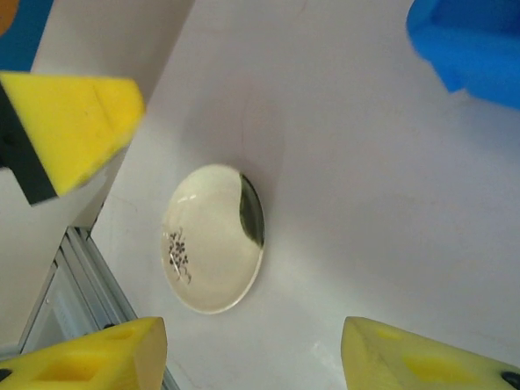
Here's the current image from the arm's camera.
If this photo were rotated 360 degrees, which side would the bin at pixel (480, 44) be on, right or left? right
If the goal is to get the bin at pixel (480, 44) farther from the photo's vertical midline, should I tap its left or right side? left
